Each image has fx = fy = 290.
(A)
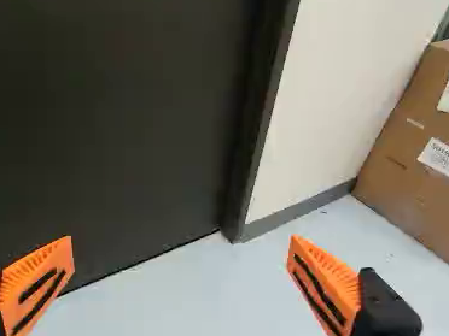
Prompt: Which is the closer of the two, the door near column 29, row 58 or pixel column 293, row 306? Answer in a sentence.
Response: Between the door near column 29, row 58 and pixel column 293, row 306, the one more in the foreground is the door near column 29, row 58.

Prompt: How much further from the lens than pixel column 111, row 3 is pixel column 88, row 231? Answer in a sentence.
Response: The distance from the camera to pixel column 88, row 231 exceeds that to pixel column 111, row 3 by 0.294 metres.

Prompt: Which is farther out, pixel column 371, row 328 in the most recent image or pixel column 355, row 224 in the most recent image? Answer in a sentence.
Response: Seen from the camera, of pixel column 371, row 328 in the most recent image and pixel column 355, row 224 in the most recent image the further one is pixel column 355, row 224 in the most recent image.

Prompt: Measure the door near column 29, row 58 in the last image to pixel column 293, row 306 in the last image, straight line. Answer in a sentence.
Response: The distance separating the door near column 29, row 58 in the last image and pixel column 293, row 306 in the last image is roughly 1.030 metres.

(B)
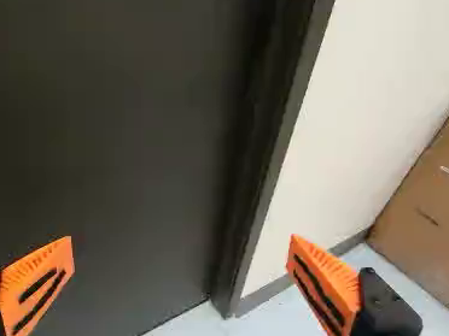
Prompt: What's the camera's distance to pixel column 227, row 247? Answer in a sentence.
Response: From the lens, pixel column 227, row 247 is about 0.776 metres away.

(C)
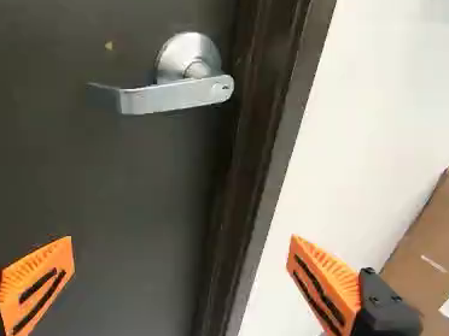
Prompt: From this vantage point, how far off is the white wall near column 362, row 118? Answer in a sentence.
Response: The white wall near column 362, row 118 has a depth from the camera of 0.478 metres.

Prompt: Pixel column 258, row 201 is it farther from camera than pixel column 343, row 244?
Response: nope

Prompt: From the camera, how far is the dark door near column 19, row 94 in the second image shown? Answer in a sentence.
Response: The picture puts the dark door near column 19, row 94 in the second image shown at a depth of 0.313 metres.

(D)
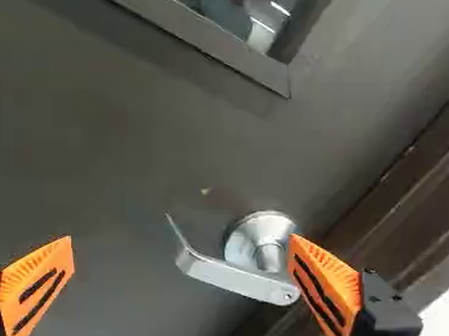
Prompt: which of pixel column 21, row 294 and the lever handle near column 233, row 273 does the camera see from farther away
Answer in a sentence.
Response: Seen from the camera, of pixel column 21, row 294 and the lever handle near column 233, row 273 the further one is the lever handle near column 233, row 273.

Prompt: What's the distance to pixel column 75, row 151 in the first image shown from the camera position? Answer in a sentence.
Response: Pixel column 75, row 151 in the first image shown lies at roughly 0.678 metres from the camera.

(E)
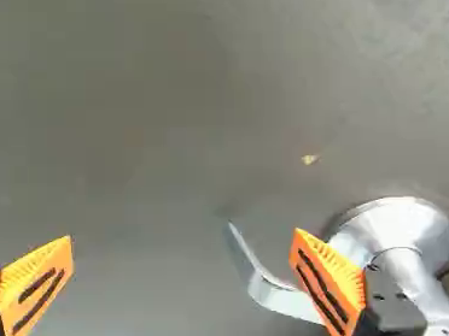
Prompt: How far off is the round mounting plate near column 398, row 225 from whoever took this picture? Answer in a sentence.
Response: Along the camera's viewing axis, the round mounting plate near column 398, row 225 is 0.213 metres out.

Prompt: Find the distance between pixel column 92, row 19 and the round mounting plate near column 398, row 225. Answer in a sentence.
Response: As the crow flies, pixel column 92, row 19 to the round mounting plate near column 398, row 225 is 0.231 metres.

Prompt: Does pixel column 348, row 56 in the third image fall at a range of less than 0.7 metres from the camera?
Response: yep

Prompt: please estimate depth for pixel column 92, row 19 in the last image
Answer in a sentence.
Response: The picture puts pixel column 92, row 19 in the last image at a depth of 0.151 metres.

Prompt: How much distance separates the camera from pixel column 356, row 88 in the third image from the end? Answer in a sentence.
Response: The distance from the camera to pixel column 356, row 88 in the third image from the end is 0.428 metres.

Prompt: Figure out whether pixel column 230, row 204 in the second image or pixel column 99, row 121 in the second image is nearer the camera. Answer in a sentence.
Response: When pixel column 99, row 121 in the second image and pixel column 230, row 204 in the second image are compared by distance to the camera, the closer is pixel column 99, row 121 in the second image.

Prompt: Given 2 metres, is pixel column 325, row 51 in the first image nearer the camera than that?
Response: yep

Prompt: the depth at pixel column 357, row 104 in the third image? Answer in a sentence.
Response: Looking through the camera, pixel column 357, row 104 in the third image is about 0.450 metres away.

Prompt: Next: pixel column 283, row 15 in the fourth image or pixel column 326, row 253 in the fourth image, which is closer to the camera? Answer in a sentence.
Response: Looking at pixel column 283, row 15 in the fourth image and pixel column 326, row 253 in the fourth image, the camera sits closer to pixel column 326, row 253 in the fourth image.

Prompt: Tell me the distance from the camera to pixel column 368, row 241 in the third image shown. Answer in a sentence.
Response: Pixel column 368, row 241 in the third image shown is at a depth of 0.808 metres.

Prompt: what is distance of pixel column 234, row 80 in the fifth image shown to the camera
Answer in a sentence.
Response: The estimated depth of pixel column 234, row 80 in the fifth image shown from the camera is 0.173 metres.

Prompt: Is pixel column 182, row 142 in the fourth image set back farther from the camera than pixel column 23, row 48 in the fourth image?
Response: yep

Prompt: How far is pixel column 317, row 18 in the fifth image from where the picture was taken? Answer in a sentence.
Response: The picture puts pixel column 317, row 18 in the fifth image at a depth of 0.162 metres.

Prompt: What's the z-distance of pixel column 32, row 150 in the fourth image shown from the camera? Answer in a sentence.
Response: Pixel column 32, row 150 in the fourth image shown appears at a camera distance of 0.226 metres.

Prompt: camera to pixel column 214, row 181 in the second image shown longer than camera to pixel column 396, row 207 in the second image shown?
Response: nope

